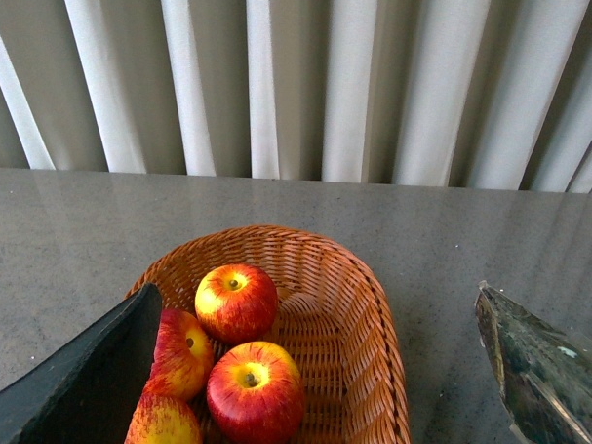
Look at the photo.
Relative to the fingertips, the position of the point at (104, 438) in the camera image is lower.
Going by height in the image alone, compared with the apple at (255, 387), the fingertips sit higher.
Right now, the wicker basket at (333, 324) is 301 millimeters from the gripper tips.
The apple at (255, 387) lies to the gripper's left.
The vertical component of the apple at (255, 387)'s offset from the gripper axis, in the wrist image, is 161 millimeters down.
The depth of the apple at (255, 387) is 260 millimeters.
